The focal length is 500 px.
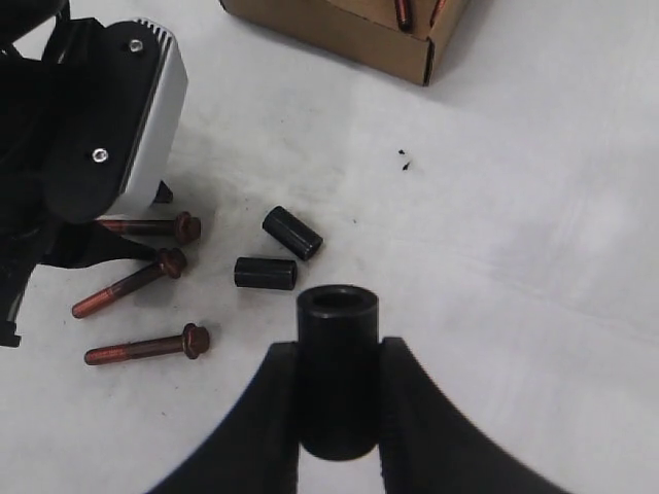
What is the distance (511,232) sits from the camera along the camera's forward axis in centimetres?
29.4

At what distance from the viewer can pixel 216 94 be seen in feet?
1.08

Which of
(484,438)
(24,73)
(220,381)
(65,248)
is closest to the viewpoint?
(484,438)

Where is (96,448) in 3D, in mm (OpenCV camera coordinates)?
(-135, 127, 289)

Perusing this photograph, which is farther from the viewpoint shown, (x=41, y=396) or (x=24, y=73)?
(x=41, y=396)

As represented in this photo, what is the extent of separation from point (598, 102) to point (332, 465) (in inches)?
10.30

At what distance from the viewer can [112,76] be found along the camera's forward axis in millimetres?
181

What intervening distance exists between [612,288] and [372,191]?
0.14 metres

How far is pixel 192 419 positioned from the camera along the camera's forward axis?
0.945ft

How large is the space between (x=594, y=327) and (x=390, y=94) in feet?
0.59

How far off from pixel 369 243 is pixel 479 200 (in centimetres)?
7.0

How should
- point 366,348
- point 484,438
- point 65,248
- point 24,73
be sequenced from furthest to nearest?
1. point 65,248
2. point 24,73
3. point 366,348
4. point 484,438

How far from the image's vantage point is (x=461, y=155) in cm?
30.6

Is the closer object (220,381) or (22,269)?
(22,269)

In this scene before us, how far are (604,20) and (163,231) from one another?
302mm

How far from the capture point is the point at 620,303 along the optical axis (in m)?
0.28

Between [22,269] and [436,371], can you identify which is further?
[436,371]

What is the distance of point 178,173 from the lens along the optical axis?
0.32 metres

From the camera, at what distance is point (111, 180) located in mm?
173

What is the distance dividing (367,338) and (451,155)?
0.22 m

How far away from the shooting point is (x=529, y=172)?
0.986 ft

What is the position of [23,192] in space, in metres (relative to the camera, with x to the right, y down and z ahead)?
(-0.112, -0.012, 0.184)

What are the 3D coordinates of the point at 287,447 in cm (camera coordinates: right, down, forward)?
(-0.8, 3.8, 8.6)
